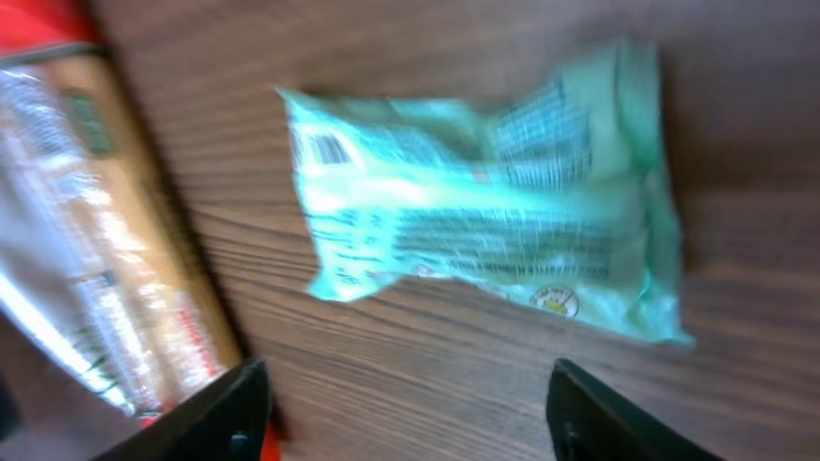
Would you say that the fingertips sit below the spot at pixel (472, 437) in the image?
No.
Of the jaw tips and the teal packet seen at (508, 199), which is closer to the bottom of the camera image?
The jaw tips are closer to the bottom edge than the teal packet seen at (508, 199).
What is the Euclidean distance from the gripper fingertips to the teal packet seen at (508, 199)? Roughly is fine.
The fingertips are 5 centimeters from the teal packet seen at (508, 199).
